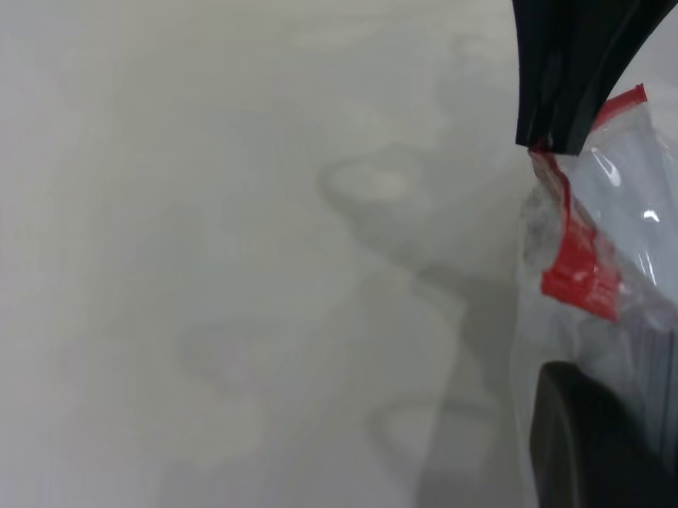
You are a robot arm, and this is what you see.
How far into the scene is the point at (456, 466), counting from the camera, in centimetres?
25.6
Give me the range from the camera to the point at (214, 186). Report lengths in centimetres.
36.2
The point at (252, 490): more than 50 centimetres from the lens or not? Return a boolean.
False
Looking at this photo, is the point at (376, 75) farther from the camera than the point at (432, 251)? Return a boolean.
True
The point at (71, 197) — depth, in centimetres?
35.0
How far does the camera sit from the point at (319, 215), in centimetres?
34.9
